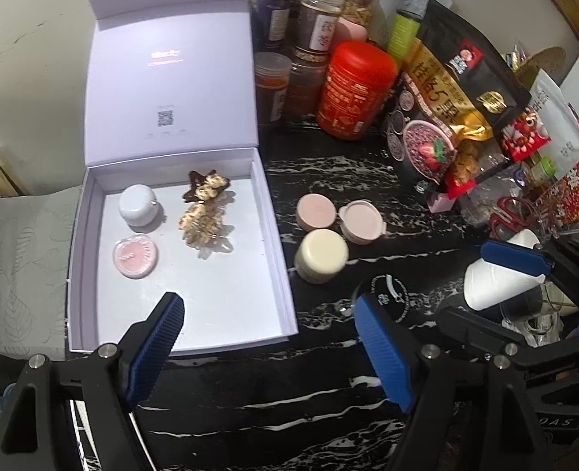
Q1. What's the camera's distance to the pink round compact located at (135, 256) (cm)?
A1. Around 27.6 cm.

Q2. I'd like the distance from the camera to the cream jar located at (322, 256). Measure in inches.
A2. 11.2 in or so.

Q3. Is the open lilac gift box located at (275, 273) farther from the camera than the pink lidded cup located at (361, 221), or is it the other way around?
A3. Farther: the pink lidded cup

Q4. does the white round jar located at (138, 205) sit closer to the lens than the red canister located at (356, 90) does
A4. Yes

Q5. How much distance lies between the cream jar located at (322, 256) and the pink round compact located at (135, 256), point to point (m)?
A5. Close to 0.212 m.

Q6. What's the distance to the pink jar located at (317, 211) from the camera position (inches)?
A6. 13.4 in.

